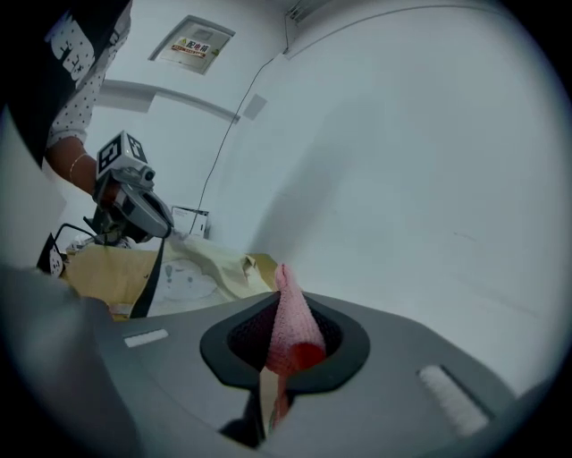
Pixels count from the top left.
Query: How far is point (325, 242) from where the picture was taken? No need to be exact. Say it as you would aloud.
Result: thirty-five centimetres
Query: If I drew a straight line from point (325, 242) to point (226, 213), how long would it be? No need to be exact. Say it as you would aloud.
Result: seventy-five centimetres
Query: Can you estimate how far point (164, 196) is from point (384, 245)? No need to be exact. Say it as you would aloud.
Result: one hundred twenty-four centimetres
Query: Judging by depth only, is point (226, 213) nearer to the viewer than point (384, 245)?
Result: no
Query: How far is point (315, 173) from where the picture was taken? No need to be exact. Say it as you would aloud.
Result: forty centimetres
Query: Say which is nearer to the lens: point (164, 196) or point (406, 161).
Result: point (406, 161)
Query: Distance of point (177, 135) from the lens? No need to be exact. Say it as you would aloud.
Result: sixty-six centimetres
